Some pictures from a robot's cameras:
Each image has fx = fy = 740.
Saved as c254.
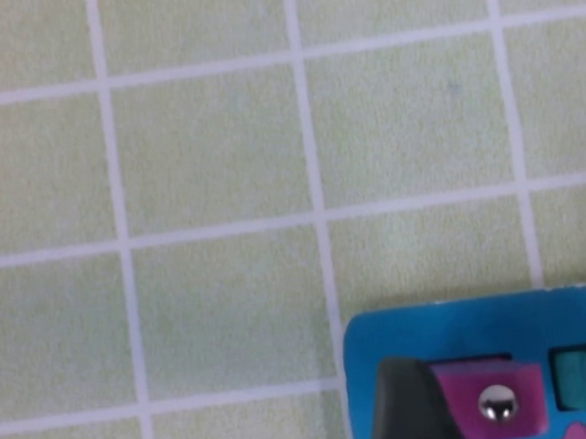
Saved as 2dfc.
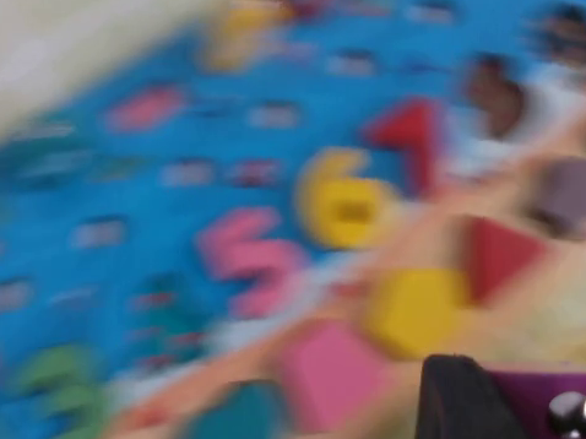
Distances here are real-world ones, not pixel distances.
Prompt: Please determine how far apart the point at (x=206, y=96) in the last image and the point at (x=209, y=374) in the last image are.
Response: Approx. 118 millimetres

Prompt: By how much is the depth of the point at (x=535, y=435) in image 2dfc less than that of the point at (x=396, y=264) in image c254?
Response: 69 millimetres

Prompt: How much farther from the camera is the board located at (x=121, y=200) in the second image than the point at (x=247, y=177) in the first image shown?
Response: 129 millimetres

